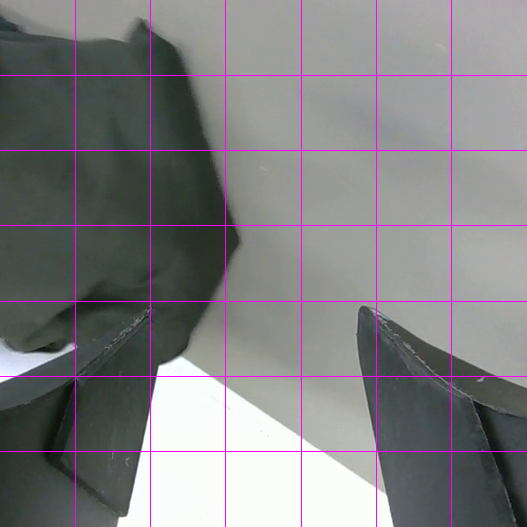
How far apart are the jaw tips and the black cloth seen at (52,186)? 123 millimeters.
